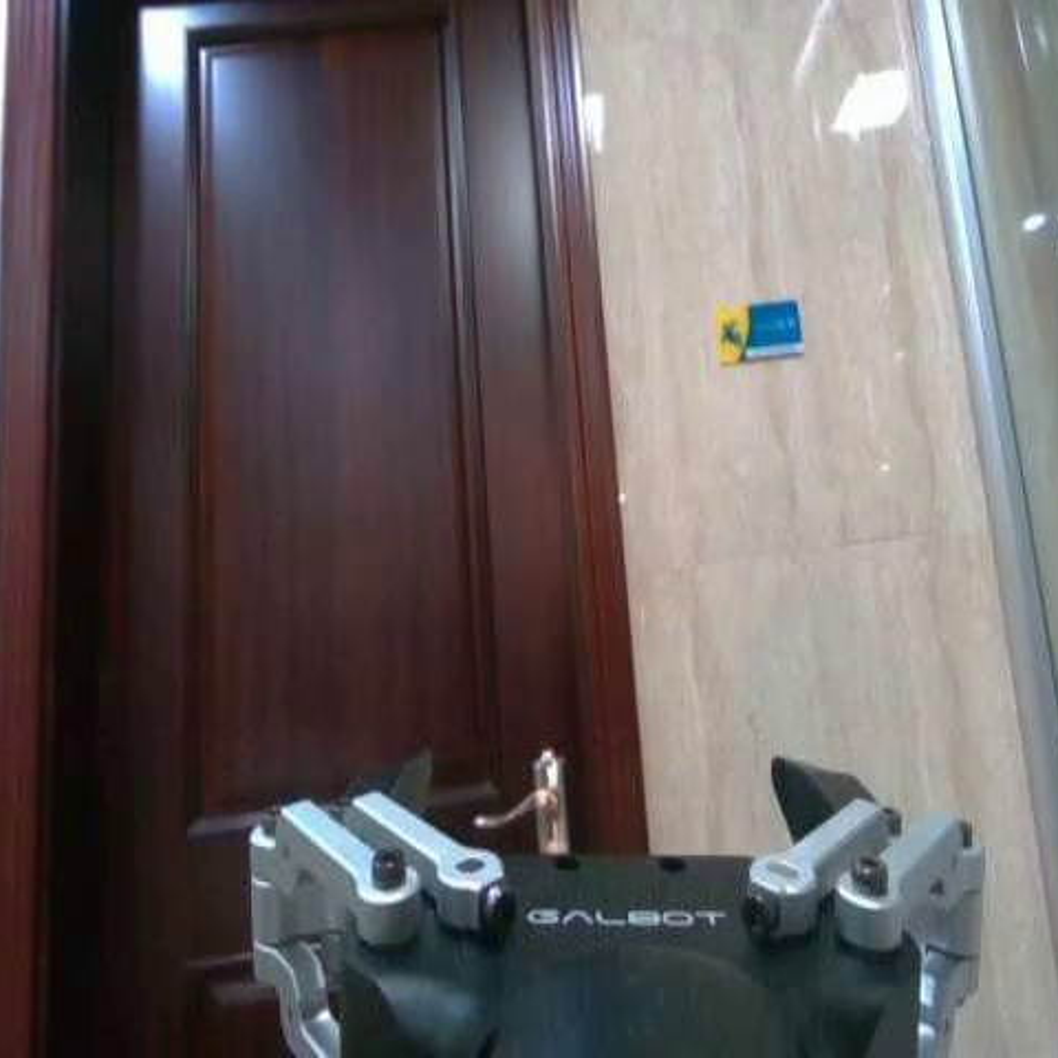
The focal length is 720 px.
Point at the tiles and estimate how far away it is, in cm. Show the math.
Location: (871, 102)
Edge pixels: (626, 556), (984, 503)
Apparent size = √((984 - 626)² + (556 - 503)²) = 362 px
True size ≈ 48.6 cm
Distance from the camera = focal length · true size / apparent size = 720 · 48.6 / 362 = 96.7 cm
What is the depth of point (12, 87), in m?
1.04
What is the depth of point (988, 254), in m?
0.97
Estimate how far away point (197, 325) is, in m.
1.10
